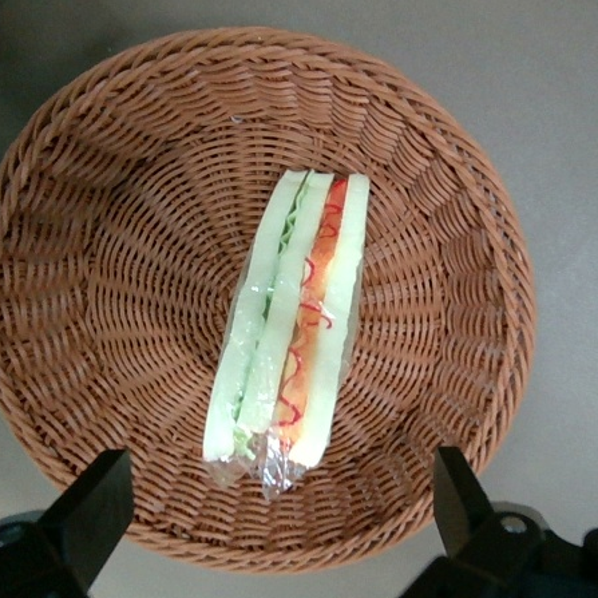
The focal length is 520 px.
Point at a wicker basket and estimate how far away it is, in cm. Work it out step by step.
Position in the image: (72, 233)
Edge pixels: (252, 28), (252, 571)
Size in the image = 571 - 28 = 543 px
Actual size: about 29.4 cm
Depth = focal length * actual size / size in the image = 520 * 29.4 / 543 = 28.2 cm
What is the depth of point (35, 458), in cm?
29.2
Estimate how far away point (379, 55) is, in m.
0.293
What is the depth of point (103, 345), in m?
0.323
